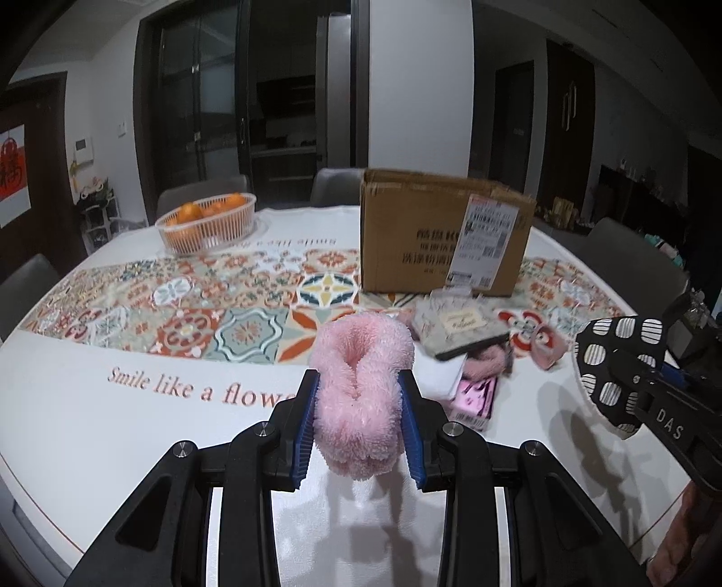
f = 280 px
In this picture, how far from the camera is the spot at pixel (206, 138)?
53.4 inches
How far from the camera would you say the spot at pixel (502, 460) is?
2.4 inches
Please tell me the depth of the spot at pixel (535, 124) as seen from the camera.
74.8 inches
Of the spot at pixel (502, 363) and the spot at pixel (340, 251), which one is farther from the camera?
the spot at pixel (340, 251)
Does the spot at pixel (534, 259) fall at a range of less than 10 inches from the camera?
no
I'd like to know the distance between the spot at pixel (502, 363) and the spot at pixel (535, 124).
118.3 inches
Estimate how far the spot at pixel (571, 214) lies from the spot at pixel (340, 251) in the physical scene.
100.8 inches
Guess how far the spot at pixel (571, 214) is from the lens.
74.9 inches
